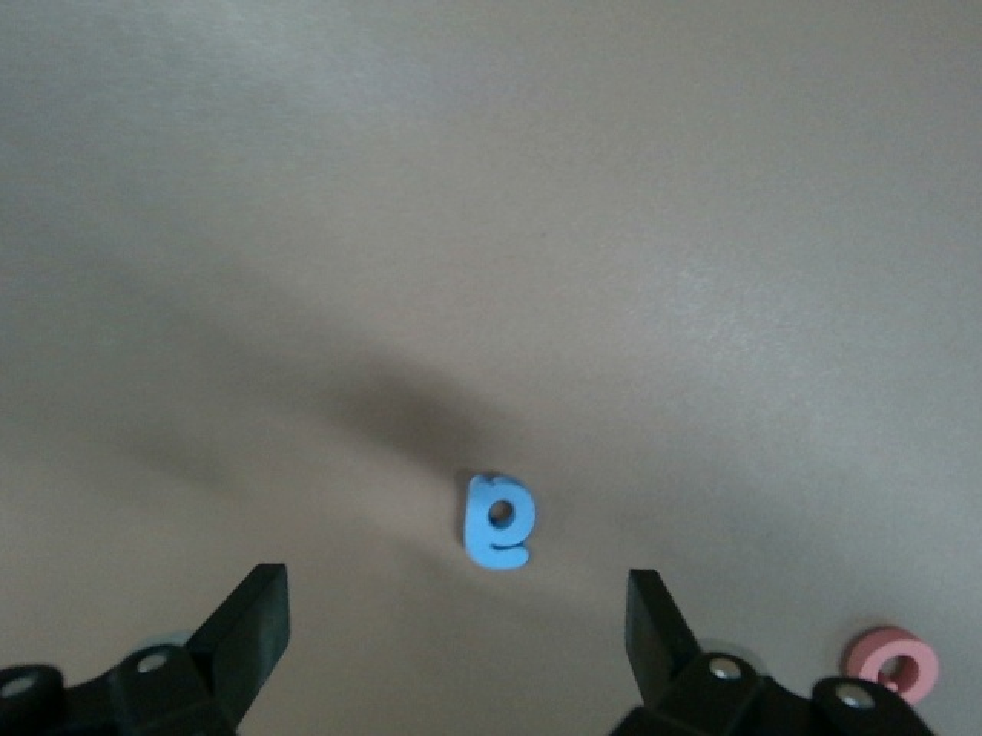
### Would you say the blue rounded letter at pixel (500,520) is less than 0.13 meters from the gripper's fingertips?
Yes

